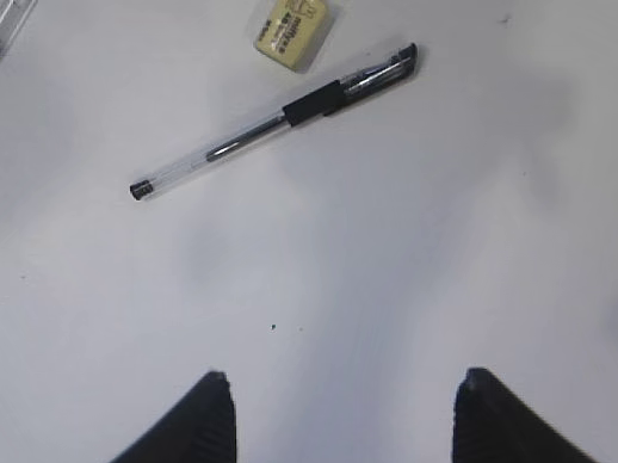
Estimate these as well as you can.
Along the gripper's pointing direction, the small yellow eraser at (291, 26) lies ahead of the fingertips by 19 centimetres.
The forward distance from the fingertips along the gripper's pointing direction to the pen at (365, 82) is 18 centimetres.
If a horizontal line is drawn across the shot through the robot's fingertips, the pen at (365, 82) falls above it.
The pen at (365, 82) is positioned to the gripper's right.
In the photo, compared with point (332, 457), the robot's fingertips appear higher.
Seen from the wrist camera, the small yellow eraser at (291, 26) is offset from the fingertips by 2 centimetres left.
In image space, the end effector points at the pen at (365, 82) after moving up.
